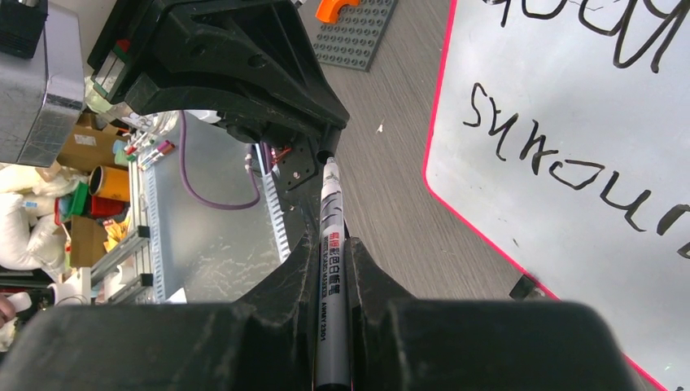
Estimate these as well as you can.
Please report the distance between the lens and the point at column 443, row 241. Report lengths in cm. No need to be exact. 41 centimetres
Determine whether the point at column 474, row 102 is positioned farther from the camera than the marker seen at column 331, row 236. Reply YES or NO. YES
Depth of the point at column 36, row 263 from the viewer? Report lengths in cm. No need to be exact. 253 centimetres
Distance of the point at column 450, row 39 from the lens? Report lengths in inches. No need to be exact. 12 inches
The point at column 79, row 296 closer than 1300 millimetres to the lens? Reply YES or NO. YES
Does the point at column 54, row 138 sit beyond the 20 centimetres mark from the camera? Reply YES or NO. NO
